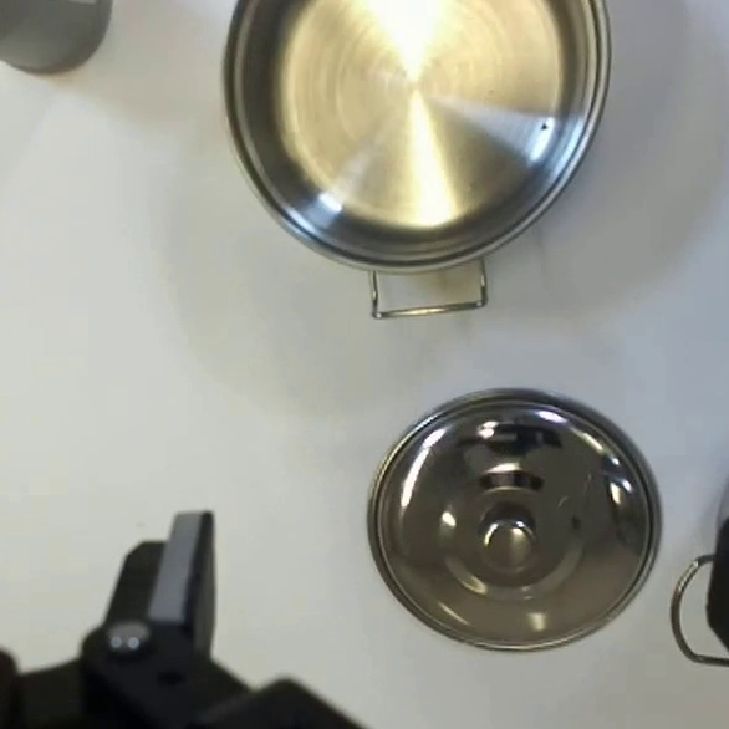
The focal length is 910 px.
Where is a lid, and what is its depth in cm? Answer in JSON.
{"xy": [511, 493], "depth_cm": 29.7}
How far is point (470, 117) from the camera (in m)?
0.248
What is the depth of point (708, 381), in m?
0.282
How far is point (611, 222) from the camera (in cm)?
27.4
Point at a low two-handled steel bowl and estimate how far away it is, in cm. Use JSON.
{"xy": [412, 101], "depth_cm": 25.2}
